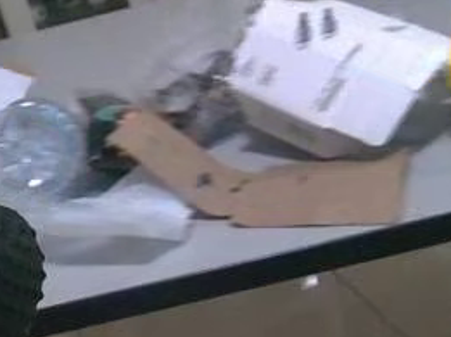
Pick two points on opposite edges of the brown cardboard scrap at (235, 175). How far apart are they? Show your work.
Physical size ~ 14.1 cm
Endpoints: (137, 160), (402, 201)
Size in the image = sqrt((402 - 137)**2 + (201 - 160)**2) = 268 px
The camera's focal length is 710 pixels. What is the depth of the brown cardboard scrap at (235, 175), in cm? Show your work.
Distance = focal length * physical size / size in the image = 710 * 14.1 / 268 = 37.4 cm
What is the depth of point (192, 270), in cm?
34.1
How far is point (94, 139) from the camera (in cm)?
42.6
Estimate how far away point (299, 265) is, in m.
0.342
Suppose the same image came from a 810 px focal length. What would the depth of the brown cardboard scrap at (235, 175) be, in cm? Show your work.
Distance = focal length * physical size / size in the image = 810 * 14.1 / 268 = 42.6 cm
